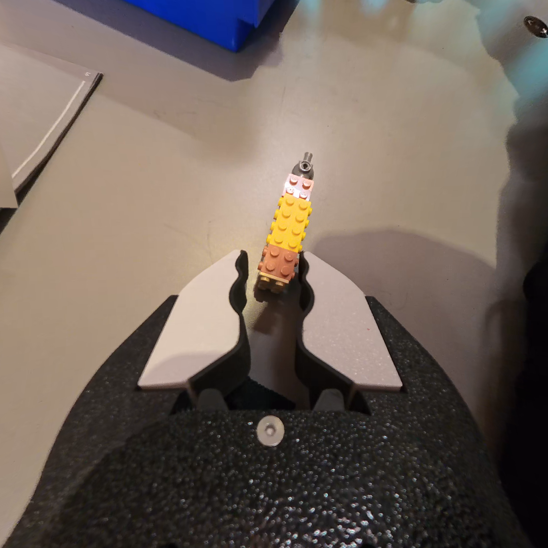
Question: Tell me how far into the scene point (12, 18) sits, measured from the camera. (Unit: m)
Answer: around 0.168 m

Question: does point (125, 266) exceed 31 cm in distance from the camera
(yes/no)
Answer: no

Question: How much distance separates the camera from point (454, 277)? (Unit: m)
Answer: around 0.170 m

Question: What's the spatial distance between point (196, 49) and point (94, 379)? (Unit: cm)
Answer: around 24.6 cm

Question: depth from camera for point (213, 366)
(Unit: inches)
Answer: around 2.6 in

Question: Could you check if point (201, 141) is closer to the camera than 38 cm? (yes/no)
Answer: yes

